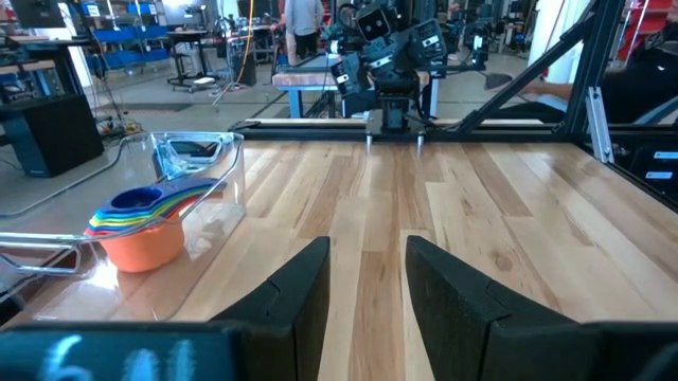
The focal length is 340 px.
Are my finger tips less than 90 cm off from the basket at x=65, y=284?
yes

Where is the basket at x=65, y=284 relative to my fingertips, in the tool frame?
left: 30.3 cm, down: 15.7 cm, forward: 20.7 cm

